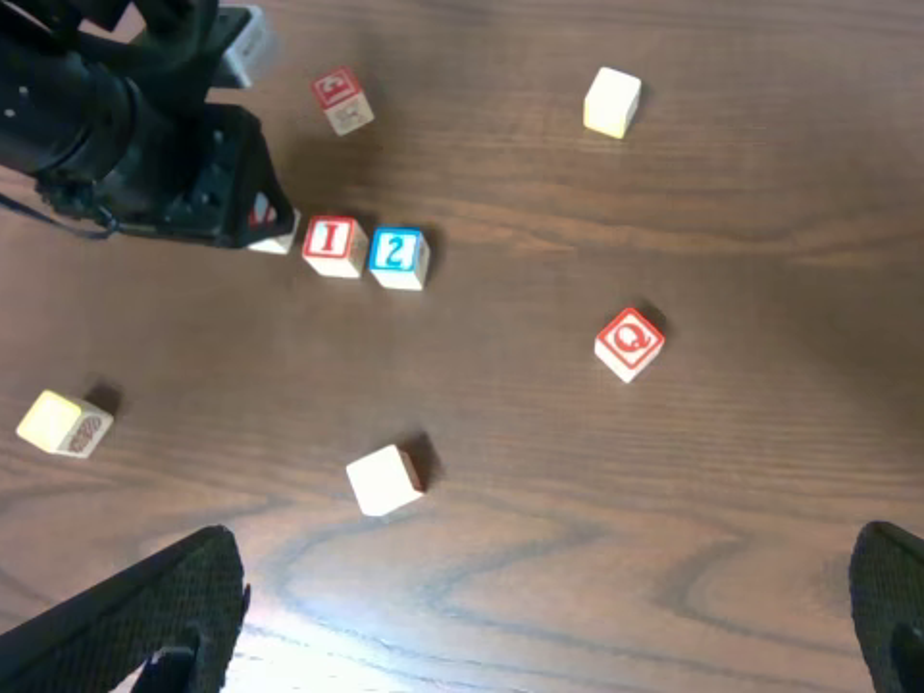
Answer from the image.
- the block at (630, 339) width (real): 3.6 cm
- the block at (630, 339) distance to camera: 37.3 cm
